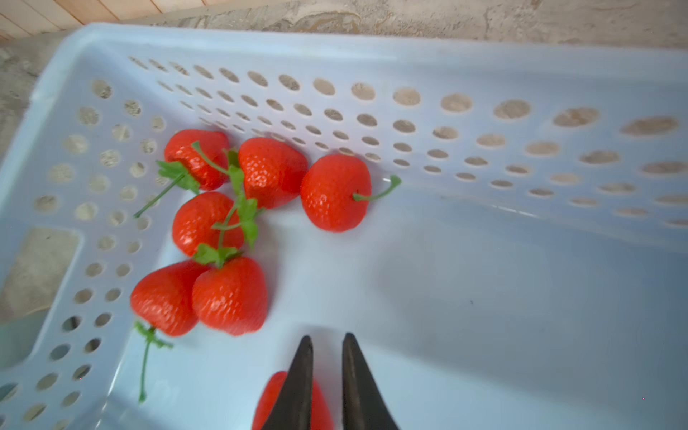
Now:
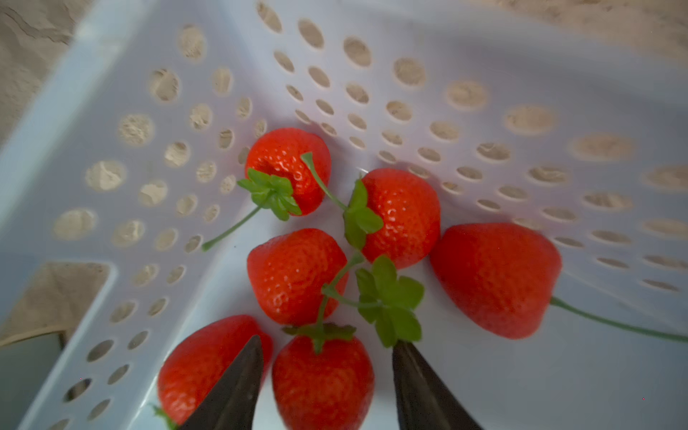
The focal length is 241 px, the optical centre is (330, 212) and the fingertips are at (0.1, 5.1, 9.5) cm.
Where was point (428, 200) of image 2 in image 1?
[278, 153]
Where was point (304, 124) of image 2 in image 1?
[208, 126]
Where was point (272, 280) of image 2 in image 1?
[182, 230]
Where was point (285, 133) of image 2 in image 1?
[183, 133]
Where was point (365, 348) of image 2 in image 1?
[254, 262]
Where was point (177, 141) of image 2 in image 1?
[108, 150]
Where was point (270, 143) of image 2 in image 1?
[175, 142]
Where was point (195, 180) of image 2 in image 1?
[131, 175]
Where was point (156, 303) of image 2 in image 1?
[121, 266]
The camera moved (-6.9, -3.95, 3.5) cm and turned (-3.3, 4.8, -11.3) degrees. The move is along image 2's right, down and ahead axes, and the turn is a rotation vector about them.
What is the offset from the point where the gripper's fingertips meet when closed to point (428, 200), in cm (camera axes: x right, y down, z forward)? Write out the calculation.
Same point in image 1: (278, 153)
Lens distortion: small
Corrected for the turn = (278, 153) rotated by (3.3, -4.8, 11.3) degrees = (270, 125)
Parallax in x = 270 - 428 = -158 px
Pixels from centre = 270 - 330 = -60 px
Depth = (focal length · move right - pixels from centre · move ahead) / parallax = (241 · (-6.9) - (-60) · 3.5) / (-158) = (-1662.9 - (-210)) / (-158) = -1452.9 / (-158) = 9.2 cm
Right of the camera = (x - centre x) · depth / focal length = (428 - 330) · 9.2 / 241 = 3.7 cm
Down from the camera = (y - centre y) · depth / focal length = (200 - 212) · 9.2 / 241 = -0.5 cm
Offset = (right, down, depth) - fingertips = (3.7, -0.5, 9.2) - (0.1, 5.1, 9.5) = (3.6, -5.6, -0.3) cm
Between the fingers? no
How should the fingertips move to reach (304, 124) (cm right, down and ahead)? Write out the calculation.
Same point in image 1: (208, 126)
Lens distortion: small
Corrected for the turn = (208, 126) rotated by (3.3, -4.8, 11.3) degrees = (200, 80)
Parallax in x = 200 - 304 = -104 px
Pixels from centre = 200 - 330 = -130 px
Depth = (focal length · move right - pixels from centre · move ahead) / parallax = (241 · (-6.9) - (-130) · 3.5) / (-104) = (-1662.9 - (-455)) / (-104) = -1207.9 / (-104) = 11.6 cm
Right of the camera ≈ -1.2 cm
Down from the camera ≈ -3.9 cm
Offset = (right, down, depth) - fingertips = (-1.2, -3.9, 11.6) - (0.1, 5.1, 9.5) = (-1.3, -9.0, 2.1) cm
Between the fingers? no
